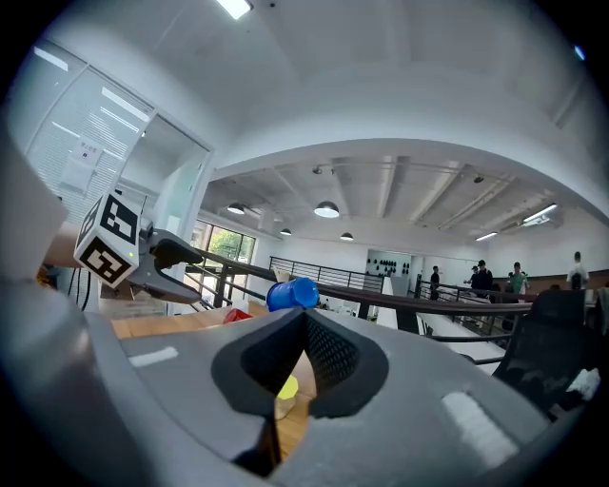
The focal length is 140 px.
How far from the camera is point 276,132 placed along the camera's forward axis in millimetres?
1440

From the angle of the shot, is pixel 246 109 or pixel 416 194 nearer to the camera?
pixel 246 109

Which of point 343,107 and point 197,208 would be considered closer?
point 343,107

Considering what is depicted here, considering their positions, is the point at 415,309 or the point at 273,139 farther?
the point at 273,139

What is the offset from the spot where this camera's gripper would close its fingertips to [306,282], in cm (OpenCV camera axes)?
(1.0, 1.5, 10.6)

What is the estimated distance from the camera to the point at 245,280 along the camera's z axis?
6.836 metres

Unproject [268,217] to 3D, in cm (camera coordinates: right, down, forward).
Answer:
(-129.3, -71.9, 497.1)

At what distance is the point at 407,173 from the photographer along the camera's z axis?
3.064 meters

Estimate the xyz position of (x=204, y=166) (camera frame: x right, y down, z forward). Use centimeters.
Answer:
(-136.5, -95.5, 158.4)

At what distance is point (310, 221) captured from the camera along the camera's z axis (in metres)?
7.269

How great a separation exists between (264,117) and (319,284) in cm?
230.3

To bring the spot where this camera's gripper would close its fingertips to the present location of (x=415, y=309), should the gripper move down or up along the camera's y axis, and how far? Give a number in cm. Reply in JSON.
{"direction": "down", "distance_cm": 37.5}

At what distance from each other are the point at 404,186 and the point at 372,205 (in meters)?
1.662

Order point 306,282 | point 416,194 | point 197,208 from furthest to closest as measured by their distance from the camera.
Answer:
point 416,194 → point 197,208 → point 306,282

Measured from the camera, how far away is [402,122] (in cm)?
86.8

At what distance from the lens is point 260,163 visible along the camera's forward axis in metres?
1.531

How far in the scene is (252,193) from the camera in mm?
5421

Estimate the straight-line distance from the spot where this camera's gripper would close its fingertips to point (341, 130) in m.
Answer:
1.436

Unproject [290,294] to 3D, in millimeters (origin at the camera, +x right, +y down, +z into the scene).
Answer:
(-21, 82, 197)

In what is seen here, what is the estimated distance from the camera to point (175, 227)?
1443mm

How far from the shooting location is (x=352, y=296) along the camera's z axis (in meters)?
0.842

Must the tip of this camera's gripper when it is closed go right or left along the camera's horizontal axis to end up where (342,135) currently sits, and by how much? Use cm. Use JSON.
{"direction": "right", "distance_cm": 32.5}

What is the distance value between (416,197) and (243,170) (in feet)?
16.272

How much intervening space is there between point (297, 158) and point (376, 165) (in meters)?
2.763

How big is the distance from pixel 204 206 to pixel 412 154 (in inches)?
210.33

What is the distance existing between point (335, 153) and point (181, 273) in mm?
2254

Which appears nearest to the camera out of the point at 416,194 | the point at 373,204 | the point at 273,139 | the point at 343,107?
the point at 343,107
